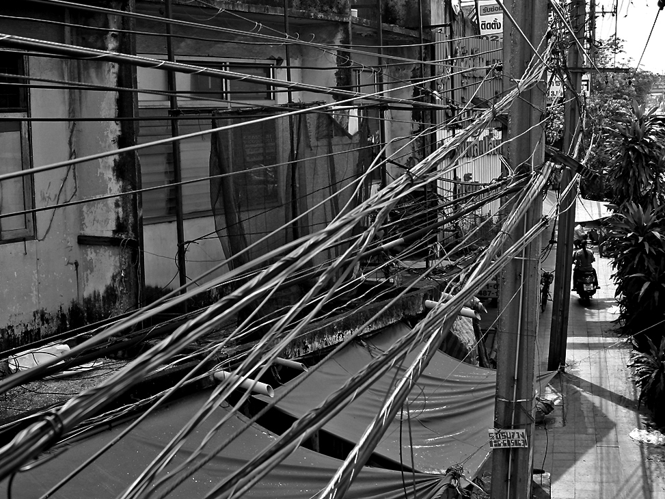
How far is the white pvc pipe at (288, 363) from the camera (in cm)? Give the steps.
Edge pixels: (273, 359), (307, 368)
True span ≈ 32.8 cm
Span in the image = √((307 − 273)² + (368 − 359)²) = 35 px
Focal length ≈ 830 px
Depth = focal length × true span / span in the image = 830 × 32.8 / 35 = 777.8 cm
